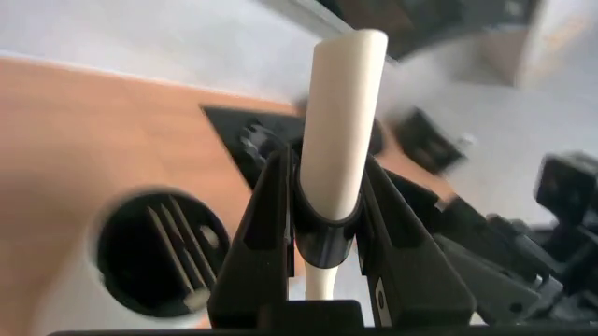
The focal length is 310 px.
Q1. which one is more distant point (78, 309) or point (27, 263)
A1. point (27, 263)

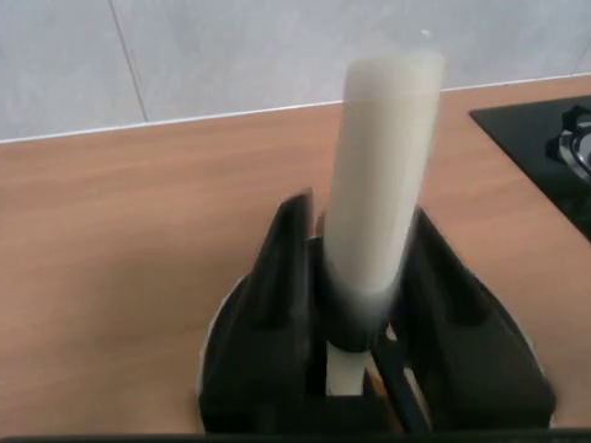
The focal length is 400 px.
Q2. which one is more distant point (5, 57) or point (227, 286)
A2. point (5, 57)

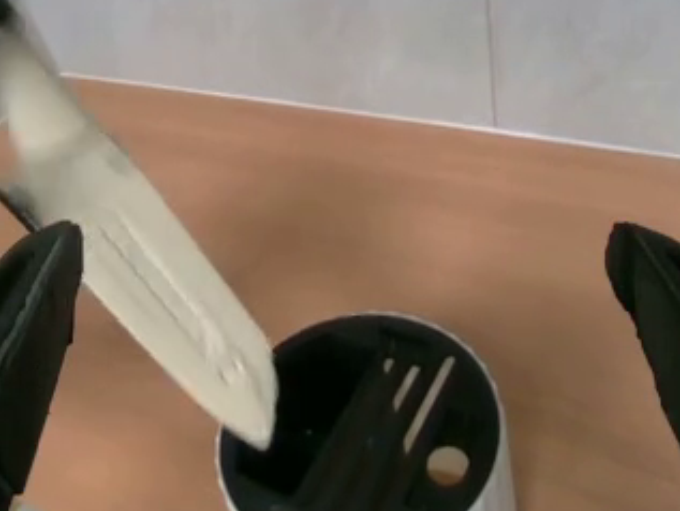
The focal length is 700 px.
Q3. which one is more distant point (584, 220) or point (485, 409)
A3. point (584, 220)

